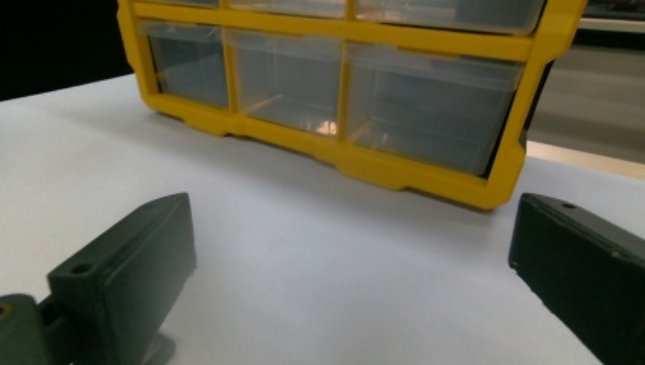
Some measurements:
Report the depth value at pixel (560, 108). 1200 mm.
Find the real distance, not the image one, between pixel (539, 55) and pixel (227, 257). 210 mm.
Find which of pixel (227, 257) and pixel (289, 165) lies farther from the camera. Pixel (289, 165).
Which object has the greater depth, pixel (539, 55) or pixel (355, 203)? Pixel (355, 203).
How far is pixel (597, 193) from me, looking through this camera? 269 mm.
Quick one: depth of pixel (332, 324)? 160 mm.
